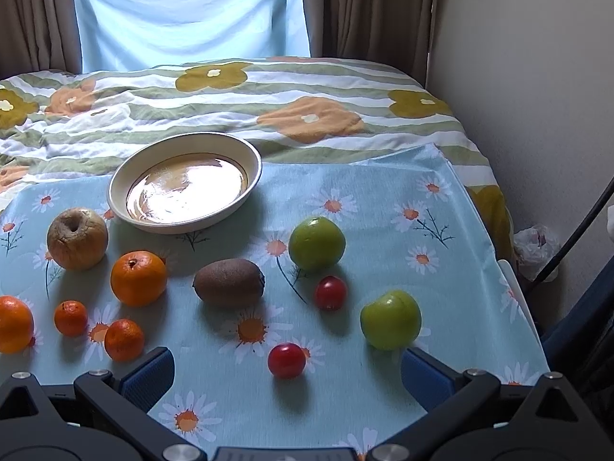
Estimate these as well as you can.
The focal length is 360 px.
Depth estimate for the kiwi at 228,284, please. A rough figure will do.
32 cm

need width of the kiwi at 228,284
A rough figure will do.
5 cm

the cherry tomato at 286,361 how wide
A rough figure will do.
3 cm

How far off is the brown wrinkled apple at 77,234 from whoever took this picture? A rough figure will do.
33 cm

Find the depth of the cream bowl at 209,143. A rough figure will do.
48 cm

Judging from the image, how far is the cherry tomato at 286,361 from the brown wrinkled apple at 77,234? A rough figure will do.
25 cm

